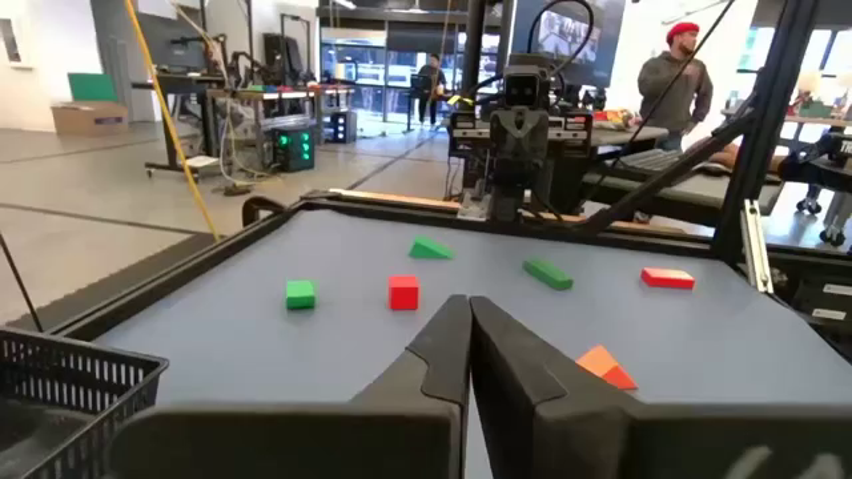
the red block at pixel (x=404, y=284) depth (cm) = 47.9
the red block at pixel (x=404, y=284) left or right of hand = left
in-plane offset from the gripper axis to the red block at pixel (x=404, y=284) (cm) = left by 4.0, then down by 15.0
